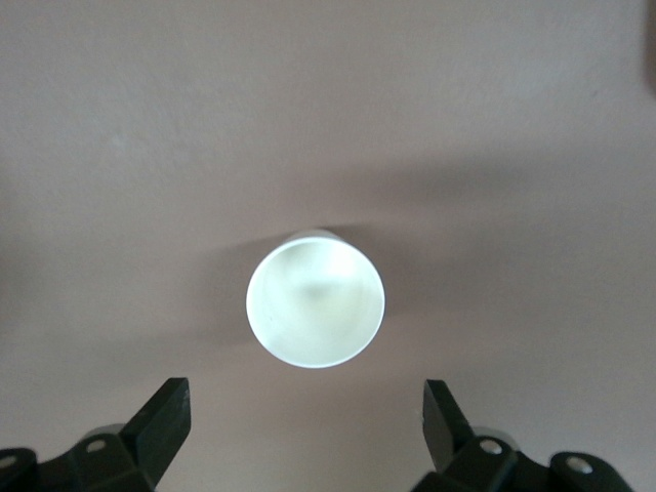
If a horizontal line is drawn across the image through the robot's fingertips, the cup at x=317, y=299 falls above it.
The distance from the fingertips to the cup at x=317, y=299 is 14.5 centimeters.
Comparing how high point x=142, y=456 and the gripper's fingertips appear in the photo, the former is lower.
